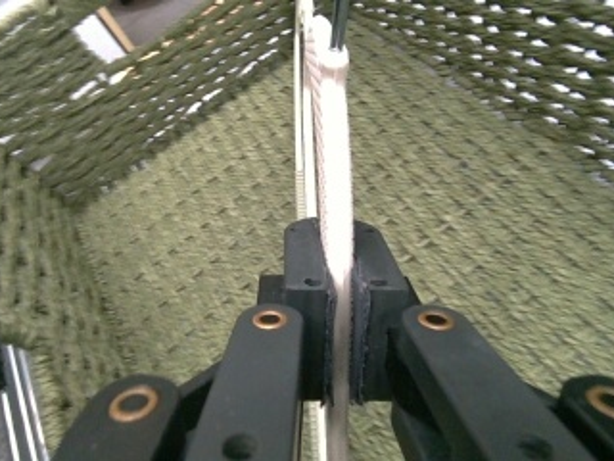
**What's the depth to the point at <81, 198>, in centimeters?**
About 28.9 cm

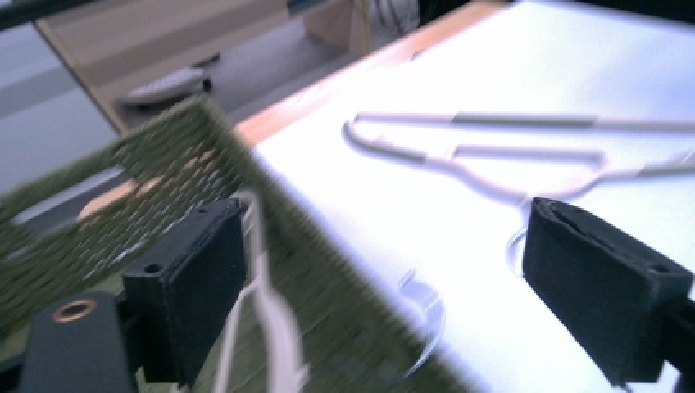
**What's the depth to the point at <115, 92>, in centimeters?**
About 124.7 cm

